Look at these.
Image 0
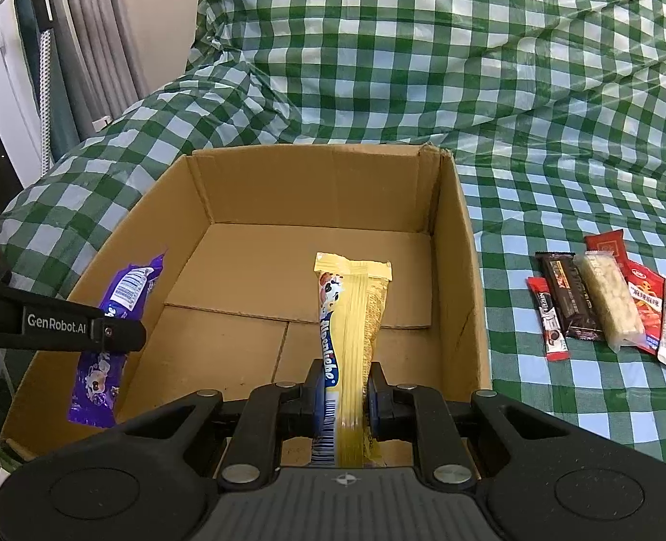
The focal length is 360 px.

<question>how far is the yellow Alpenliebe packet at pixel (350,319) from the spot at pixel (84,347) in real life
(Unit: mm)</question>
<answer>about 125 mm</answer>
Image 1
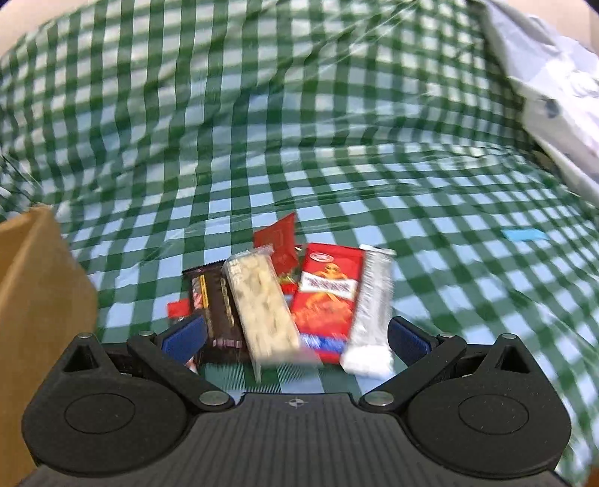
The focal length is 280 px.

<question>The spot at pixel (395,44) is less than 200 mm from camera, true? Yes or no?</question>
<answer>no</answer>
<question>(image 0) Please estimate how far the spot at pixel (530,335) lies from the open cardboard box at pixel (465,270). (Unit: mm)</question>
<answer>about 153 mm</answer>
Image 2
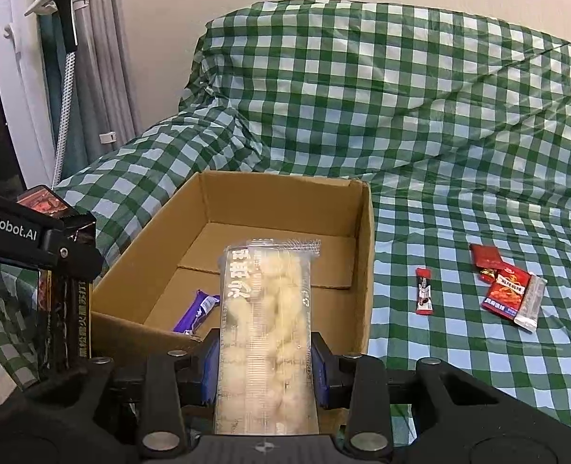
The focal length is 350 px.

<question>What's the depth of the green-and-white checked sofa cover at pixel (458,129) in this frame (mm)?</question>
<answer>about 689 mm</answer>
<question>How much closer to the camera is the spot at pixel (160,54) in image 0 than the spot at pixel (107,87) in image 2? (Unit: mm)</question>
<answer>166 mm</answer>
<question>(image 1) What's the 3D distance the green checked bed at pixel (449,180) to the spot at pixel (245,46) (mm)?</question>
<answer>about 425 mm</answer>
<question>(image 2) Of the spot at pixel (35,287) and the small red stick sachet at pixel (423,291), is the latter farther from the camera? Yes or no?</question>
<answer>yes</answer>
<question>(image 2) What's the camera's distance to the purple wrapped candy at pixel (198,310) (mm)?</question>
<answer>about 410 mm</answer>
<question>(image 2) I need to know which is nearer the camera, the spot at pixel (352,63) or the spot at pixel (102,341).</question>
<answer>the spot at pixel (102,341)</answer>
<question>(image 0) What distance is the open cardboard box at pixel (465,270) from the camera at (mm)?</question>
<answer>about 214 mm</answer>
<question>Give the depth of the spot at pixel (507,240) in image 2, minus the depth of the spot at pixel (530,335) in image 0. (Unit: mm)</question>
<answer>296 mm</answer>
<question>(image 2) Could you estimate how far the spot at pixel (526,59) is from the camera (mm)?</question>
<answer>about 602 mm</answer>
